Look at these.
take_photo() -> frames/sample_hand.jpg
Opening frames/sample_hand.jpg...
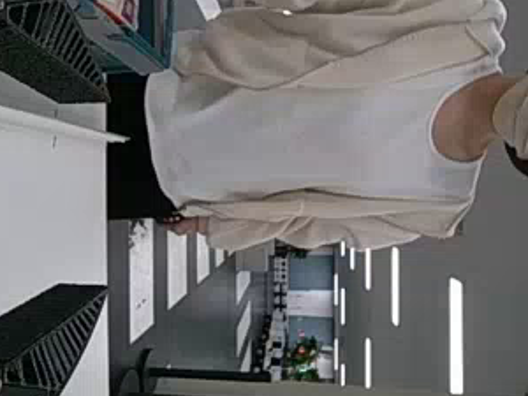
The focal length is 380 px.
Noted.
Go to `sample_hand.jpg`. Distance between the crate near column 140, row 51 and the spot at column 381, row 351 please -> 25.6 feet.
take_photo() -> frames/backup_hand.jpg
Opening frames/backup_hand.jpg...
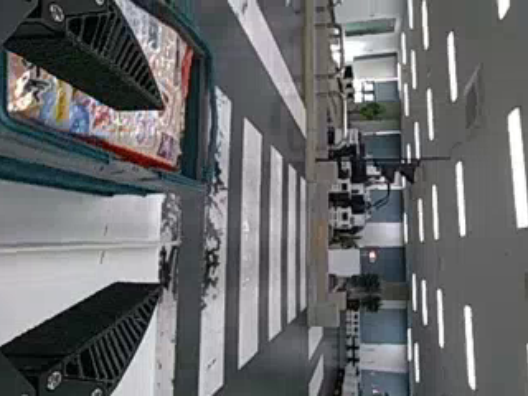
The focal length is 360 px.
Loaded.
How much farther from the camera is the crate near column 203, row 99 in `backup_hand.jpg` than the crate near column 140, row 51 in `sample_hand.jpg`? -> 0.2 feet.
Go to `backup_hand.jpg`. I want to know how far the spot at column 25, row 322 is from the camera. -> 1.3 feet.
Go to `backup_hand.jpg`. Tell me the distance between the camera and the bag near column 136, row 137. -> 1.2 feet.
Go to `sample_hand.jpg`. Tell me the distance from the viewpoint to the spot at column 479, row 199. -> 11.6 feet.
